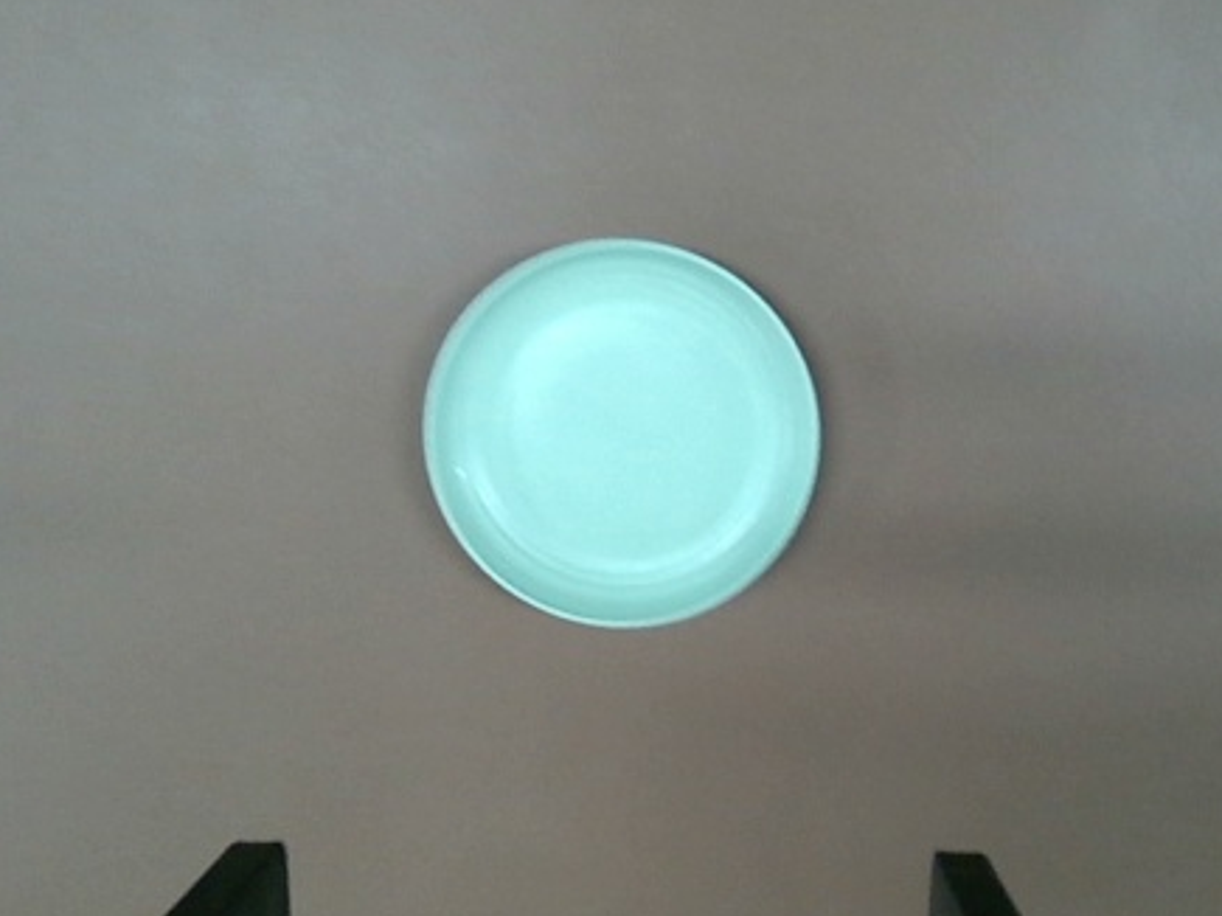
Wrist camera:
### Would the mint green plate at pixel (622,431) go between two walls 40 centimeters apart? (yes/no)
Yes

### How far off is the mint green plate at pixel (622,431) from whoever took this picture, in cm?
About 58 centimeters

